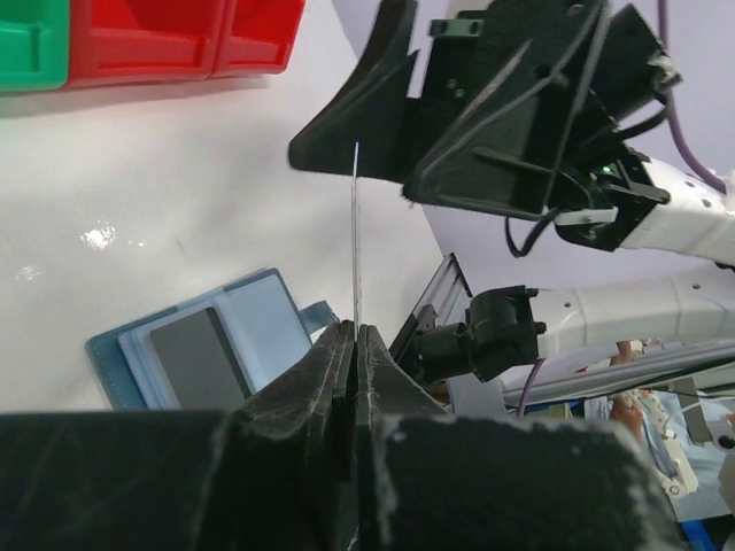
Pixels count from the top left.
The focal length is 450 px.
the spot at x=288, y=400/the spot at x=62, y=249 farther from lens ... The spot at x=62, y=249
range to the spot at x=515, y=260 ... 79.3 cm
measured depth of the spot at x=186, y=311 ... 27.5 cm
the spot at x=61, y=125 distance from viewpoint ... 24.7 cm
